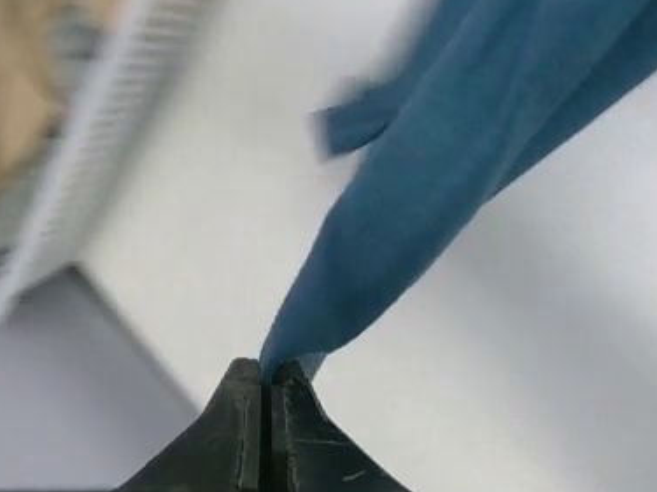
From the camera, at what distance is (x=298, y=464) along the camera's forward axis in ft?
0.283

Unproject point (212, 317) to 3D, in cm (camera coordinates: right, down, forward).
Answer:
(-8.8, 5.4, 50.8)

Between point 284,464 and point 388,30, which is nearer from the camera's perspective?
point 284,464

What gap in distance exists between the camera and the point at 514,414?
0.407 metres

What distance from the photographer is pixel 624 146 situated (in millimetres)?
365

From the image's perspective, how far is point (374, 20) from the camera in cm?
42.3

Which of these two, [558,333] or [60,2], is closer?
[558,333]

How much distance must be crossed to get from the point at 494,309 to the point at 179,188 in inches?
9.70

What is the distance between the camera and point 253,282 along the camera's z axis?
1.597 ft

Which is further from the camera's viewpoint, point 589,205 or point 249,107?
point 249,107

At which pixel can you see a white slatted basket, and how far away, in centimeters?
(127, 77), 42.3 centimeters

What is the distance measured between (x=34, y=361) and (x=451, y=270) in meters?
0.351

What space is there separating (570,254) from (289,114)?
7.72 inches

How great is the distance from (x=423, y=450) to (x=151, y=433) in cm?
23.8

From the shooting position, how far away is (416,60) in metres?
0.407

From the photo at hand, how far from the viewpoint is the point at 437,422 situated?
430 mm

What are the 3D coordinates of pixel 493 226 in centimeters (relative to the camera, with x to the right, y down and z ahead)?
(9.3, -1.0, 40.1)

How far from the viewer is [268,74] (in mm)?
462
